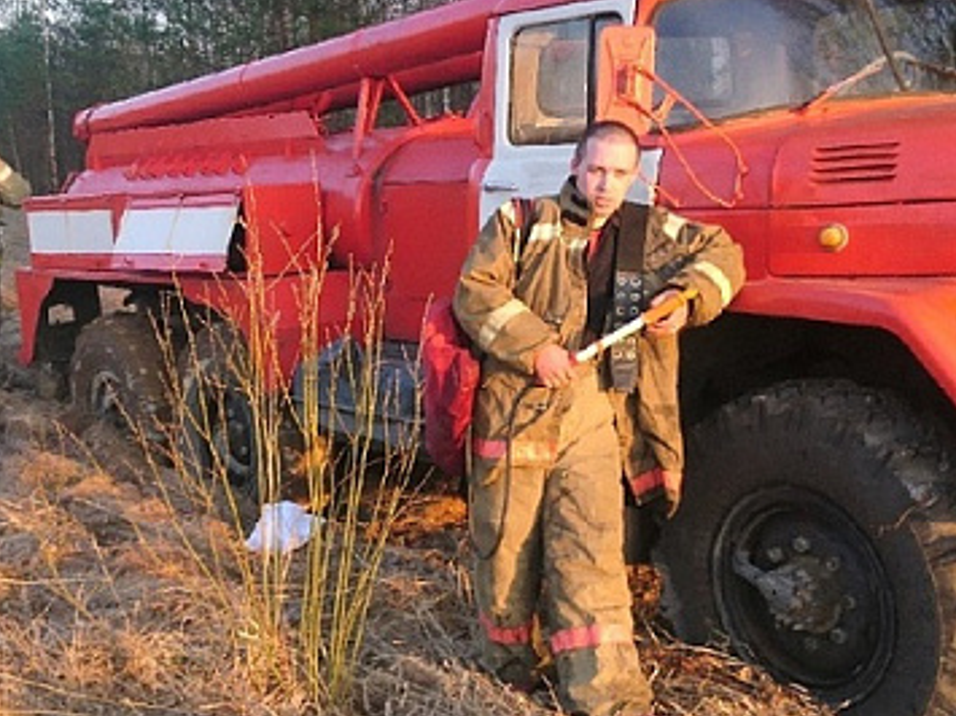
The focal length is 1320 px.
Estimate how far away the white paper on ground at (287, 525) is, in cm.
501.0
